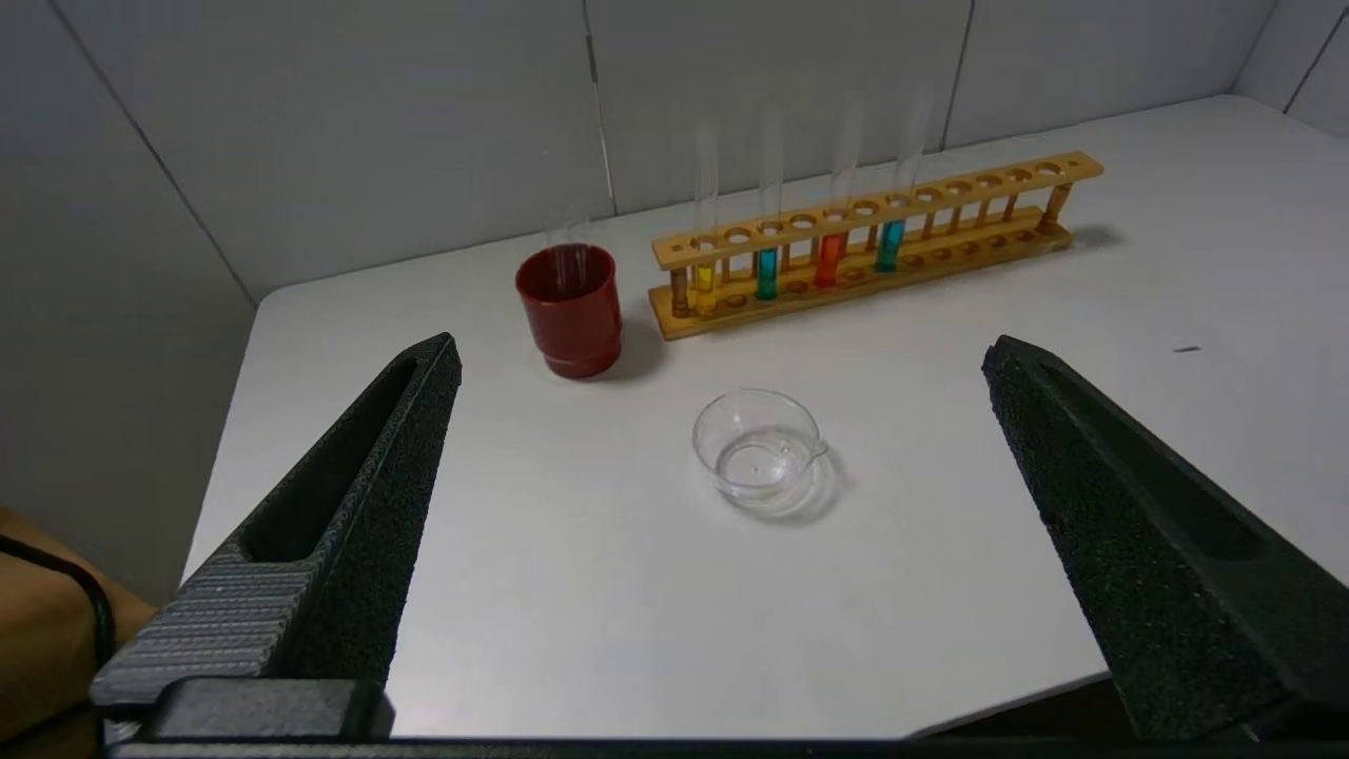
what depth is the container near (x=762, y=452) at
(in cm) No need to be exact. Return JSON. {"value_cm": 51}
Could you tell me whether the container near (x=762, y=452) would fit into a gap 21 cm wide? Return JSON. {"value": true}
